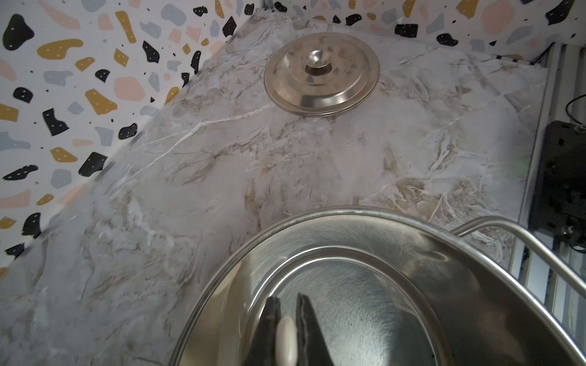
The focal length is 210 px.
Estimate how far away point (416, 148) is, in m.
0.370
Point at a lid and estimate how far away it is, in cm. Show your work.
Location: (322, 71)
Edges: (265, 87), (378, 61)
Span in the image = √((378 - 265)² + (87 - 61)²) = 116 px
True span ≈ 25.9 cm
Distance = focal length · true span / span in the image = 210 · 25.9 / 116 = 46.9 cm
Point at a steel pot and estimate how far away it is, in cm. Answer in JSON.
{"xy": [379, 310], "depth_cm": 27.6}
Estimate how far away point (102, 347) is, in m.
0.300
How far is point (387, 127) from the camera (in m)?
0.394
